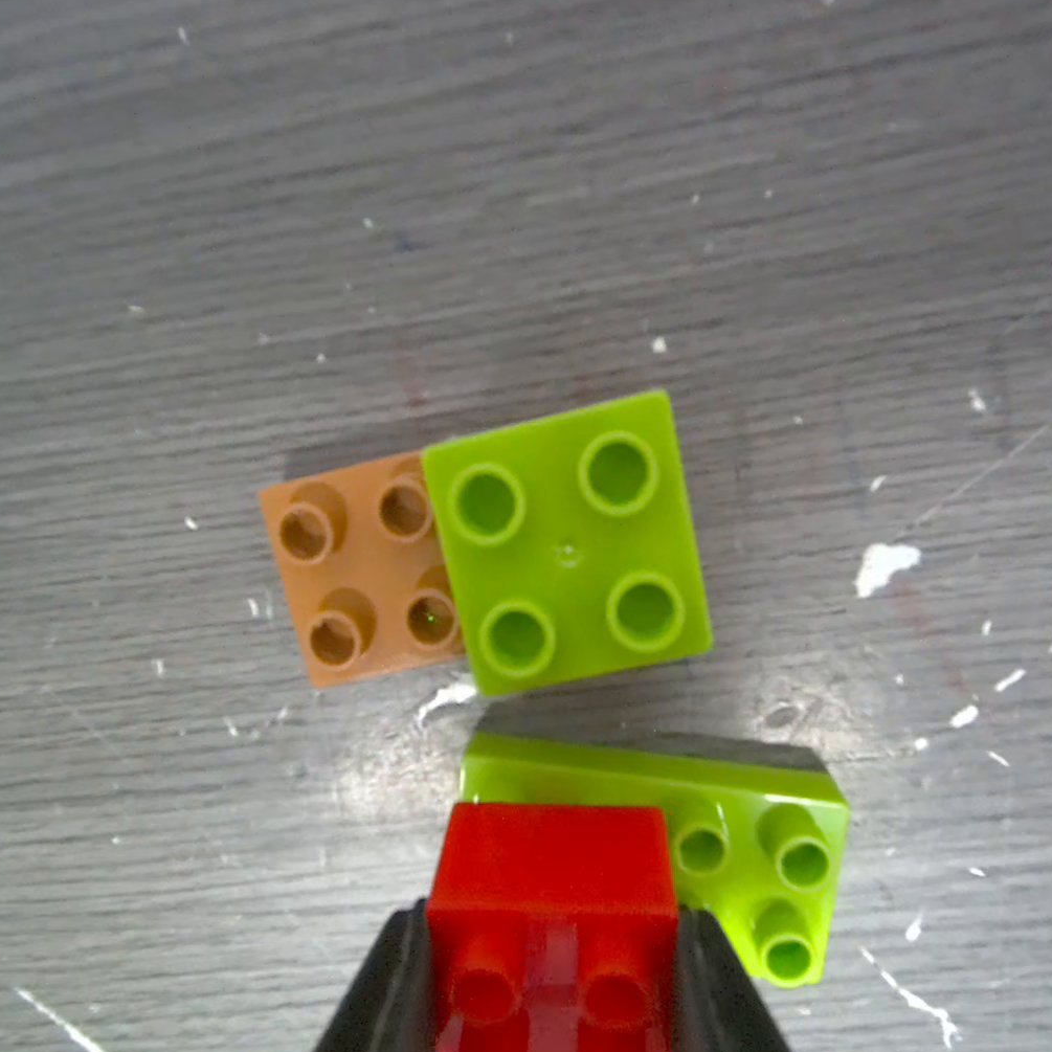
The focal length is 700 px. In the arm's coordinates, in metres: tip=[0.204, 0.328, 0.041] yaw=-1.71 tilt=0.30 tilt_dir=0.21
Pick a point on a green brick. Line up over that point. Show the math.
Green brick: pixel (751, 835)
Spot straight below the gripper: (581, 943)
Offset right in the image ≈ 0.025 m
Offset up in the image ≈ 0.004 m
Image right, in the arm's axes = (cos(yaw), sin(yaw)) = (cos(-1.71), sin(-1.71)) = (-0.139, -0.990)
Image up, in the arm's axes = (-sin(yaw), cos(yaw)) = (0.990, -0.139)
Move = offset right × image right + offset up × image up = 0.025 × (-0.139, -0.990) + 0.004 × (0.990, -0.139) = (0.000, -0.025) m
Goal = tip + move = (0.204, 0.328) + (0.000, -0.025) = (0.204, 0.303) m
Length of the move = √(0.000² + (-0.025)²) = 0.025 m
Lined up to begin with (within 0.02 m)? 0.025 ≥ 0.02, so no
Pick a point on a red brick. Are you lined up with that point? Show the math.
Red brick: pixel (554, 857)
Spot straight below the gripper: (581, 943)
Offset right in the image ≈ -0.004 m
Offset up in the image ≈ 0.011 m
Image right, in the arm's axes = (cos(yaw), sin(yaw)) = (cos(-1.71), sin(-1.71)) = (-0.139, -0.990)
Image up, in the arm's axes = (-sin(yaw), cos(yaw)) = (0.990, -0.139)
Move = offset right × image right + offset up × image up = -0.004 × (-0.139, -0.990) + 0.011 × (0.990, -0.139) = (0.011, 0.002) m
Goal = tip + move = (0.204, 0.328) + (0.011, 0.002) = (0.215, 0.330) m
Length of the move = √(0.011² + 0.002²) = 0.011 m
Lined up (within 0.02 m)? 0.011 < 0.02, so yes
